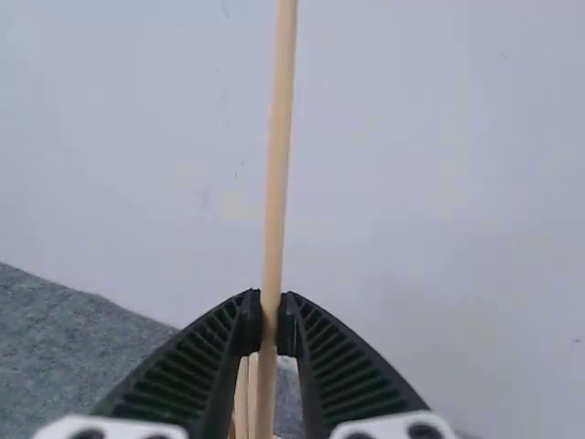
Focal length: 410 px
depth check: the surface at (241,135) beyond the surface at (411,340)? True or false? false
Find the distance between the surface at (405,361) and the camera. [cm] Its depth is about 34.4cm.
What distance separates the surface at (472,146) from the camera (cm)? About 24.1cm from the camera.
From the camera, how far is the surface at (558,399) (cm)? It's 31.7cm away.
At what distance from the camera does the surface at (321,143) appear (cm)? Roughly 26.5cm from the viewpoint.
The surface at (405,361) is how far from the surface at (558,399) (cm)? Around 11.6cm.
How distant is the surface at (321,143) from the surface at (357,305) (cm)? Looks like 13.5cm.
